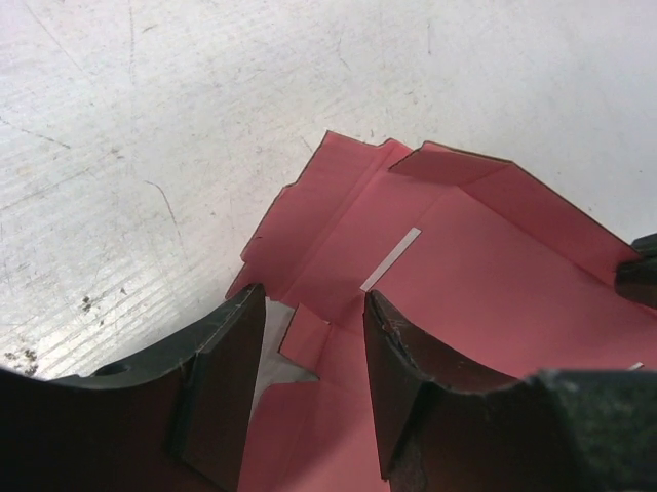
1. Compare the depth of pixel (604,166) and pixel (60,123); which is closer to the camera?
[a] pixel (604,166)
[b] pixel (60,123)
b
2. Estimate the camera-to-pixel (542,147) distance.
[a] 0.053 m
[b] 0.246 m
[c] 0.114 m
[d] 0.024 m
b
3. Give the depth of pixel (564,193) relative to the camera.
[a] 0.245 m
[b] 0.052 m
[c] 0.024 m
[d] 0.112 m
a
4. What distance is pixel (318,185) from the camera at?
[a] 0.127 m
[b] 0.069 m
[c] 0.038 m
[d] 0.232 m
a
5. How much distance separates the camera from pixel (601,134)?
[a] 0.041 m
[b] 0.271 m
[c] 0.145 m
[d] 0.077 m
b
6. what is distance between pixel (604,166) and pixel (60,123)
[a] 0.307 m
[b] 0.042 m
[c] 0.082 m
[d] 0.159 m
a
